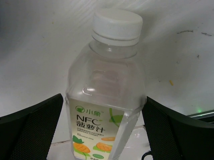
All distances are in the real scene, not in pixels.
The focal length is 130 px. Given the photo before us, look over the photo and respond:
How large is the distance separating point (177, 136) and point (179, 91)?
13.2 centimetres

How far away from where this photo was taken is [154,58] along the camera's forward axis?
15.9 cm

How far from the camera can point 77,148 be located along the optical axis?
0.173 meters

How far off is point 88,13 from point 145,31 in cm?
6.3

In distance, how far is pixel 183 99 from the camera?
0.636ft

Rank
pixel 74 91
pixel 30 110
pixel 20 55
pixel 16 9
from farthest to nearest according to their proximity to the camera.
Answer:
1. pixel 20 55
2. pixel 16 9
3. pixel 74 91
4. pixel 30 110

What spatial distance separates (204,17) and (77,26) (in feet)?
0.428

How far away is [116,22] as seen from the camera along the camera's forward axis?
110 millimetres

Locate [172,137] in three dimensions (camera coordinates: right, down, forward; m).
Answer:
(0.039, 0.034, 0.078)

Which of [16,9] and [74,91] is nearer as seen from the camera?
[74,91]

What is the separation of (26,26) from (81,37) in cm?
7.0

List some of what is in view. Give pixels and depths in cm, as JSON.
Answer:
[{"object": "fruit-label bottle", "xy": [105, 100], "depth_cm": 11.5}]

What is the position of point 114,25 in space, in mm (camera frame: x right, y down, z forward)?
(6, -48, 111)

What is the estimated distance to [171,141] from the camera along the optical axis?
79mm

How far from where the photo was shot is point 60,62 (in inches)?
7.37

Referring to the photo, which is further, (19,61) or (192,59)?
(19,61)

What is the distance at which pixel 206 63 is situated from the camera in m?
0.153

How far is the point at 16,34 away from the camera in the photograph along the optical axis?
0.170m
